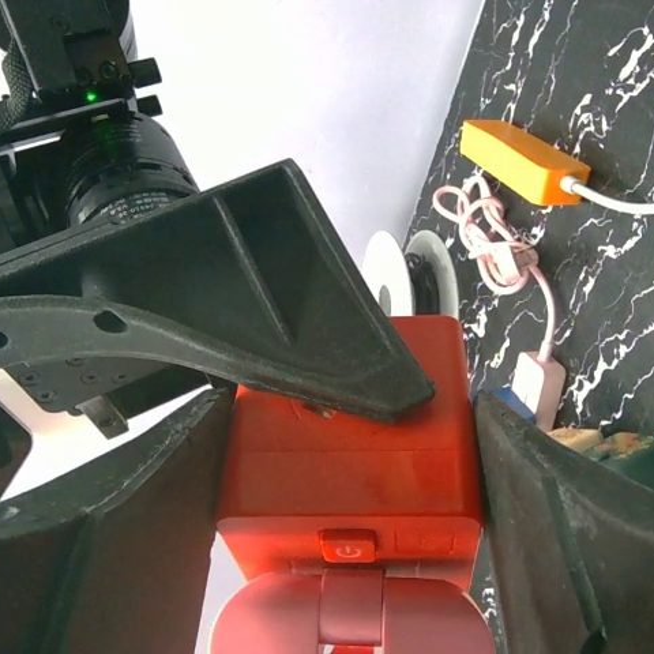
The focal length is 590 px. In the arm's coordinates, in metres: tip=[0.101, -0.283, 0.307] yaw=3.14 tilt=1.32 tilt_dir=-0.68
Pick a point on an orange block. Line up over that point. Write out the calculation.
Orange block: pixel (527, 164)
Where the gripper would land: (349, 402)
Gap right in the picture ≈ -0.312 m (measured in the arm's xy plane; from this camera angle, the point appears right of the landing spot)
Gap up in the picture ≈ 0.081 m
Picture right, in the arm's axes = (cos(yaw), sin(yaw)) = (cos(3.14), sin(3.14)) = (-1.000, 0.002)
Picture up, in the arm's axes = (-sin(yaw), cos(yaw)) = (-0.002, -1.000)
Move = gap right × picture right + gap up × picture up = -0.312 × (-1.000, 0.002) + 0.081 × (-0.002, -1.000) = (0.312, -0.082) m
Goal = tip + move = (0.101, -0.283) + (0.312, -0.082) = (0.413, -0.365) m
Distance to move = √(0.312² + (-0.082)²) = 0.323 m
Lined up to begin with (within 0.02 m)? 0.323 ≥ 0.02, so no
